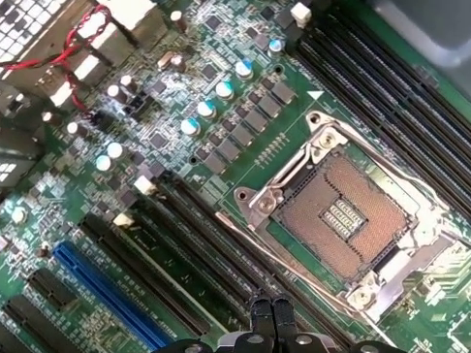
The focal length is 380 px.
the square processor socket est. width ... 57 mm
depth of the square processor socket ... 202 mm
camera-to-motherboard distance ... 204 mm
